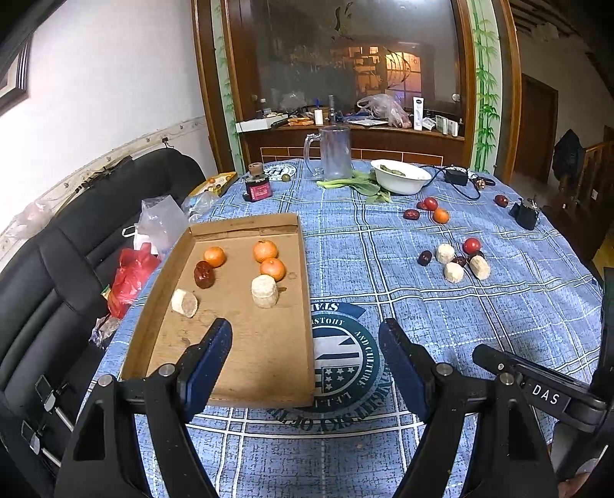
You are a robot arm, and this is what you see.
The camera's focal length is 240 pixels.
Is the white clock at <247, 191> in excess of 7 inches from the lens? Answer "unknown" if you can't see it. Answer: unknown
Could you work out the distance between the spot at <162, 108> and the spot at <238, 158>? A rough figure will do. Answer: 27 inches
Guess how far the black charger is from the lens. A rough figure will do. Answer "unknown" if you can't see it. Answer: 22 inches
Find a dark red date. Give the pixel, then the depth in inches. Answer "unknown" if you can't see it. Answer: <203, 273>, 12 inches
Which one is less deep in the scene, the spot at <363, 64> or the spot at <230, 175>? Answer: the spot at <363, 64>
